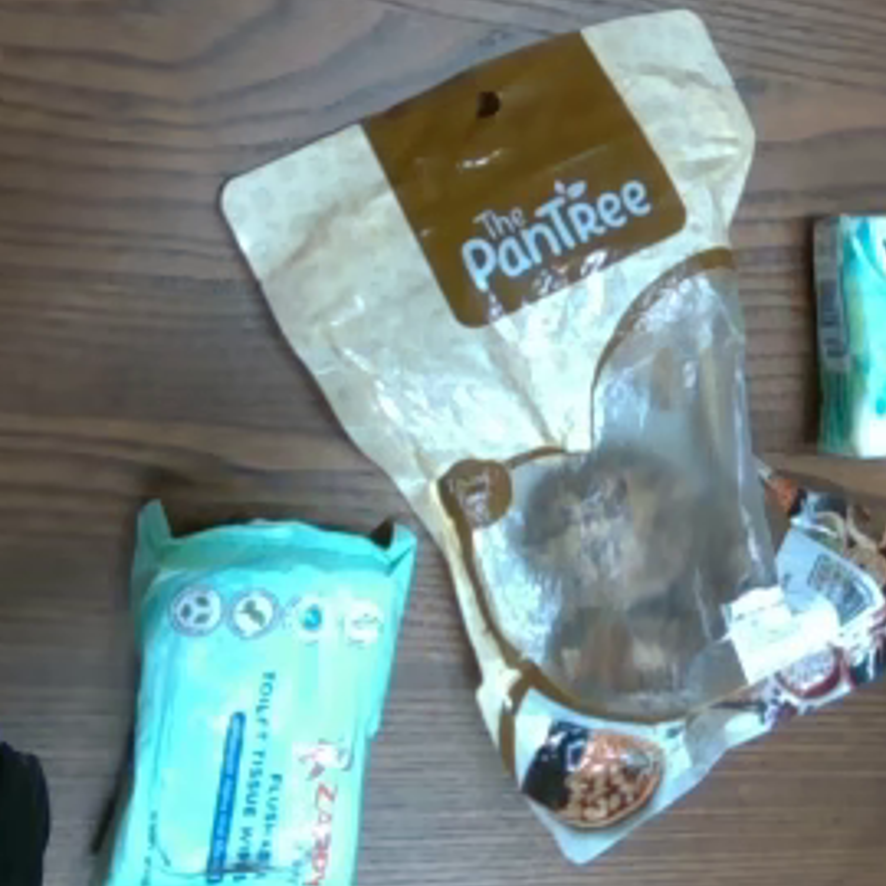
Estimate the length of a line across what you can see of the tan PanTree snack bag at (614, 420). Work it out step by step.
Real size ≈ 19.2 cm
Edge pixels: (445, 82), (747, 686)
Size in pixels = √((747 − 445)² + (686 − 82)²) = 675 px
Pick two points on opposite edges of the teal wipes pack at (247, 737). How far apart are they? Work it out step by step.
Real size ≈ 6.4 cm
Edge pixels: (139, 722), (366, 755)
Size in pixels = √((366 − 139)² + (755 − 722)²) = 229 px
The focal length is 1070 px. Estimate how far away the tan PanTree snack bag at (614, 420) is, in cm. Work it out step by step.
Distance = focal length × real size ÷ size in pixels = 1070 × 19.2 ÷ 675 = 30.4 cm
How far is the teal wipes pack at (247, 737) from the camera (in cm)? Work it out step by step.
Distance = focal length × real size ÷ size in pixels = 1070 × 6.4 ÷ 229 = 29.9 cm
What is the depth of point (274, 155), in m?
0.297
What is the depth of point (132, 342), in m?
0.294
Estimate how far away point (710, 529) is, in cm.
30.8
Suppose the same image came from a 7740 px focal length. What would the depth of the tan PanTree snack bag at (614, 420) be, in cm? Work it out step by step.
Distance = focal length × real size ÷ size in pixels = 7740 × 19.2 ÷ 675 = 220.2 cm
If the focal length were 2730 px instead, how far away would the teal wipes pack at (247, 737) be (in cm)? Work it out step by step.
Distance = focal length × real size ÷ size in pixels = 2730 × 6.4 ÷ 229 = 76.3 cm
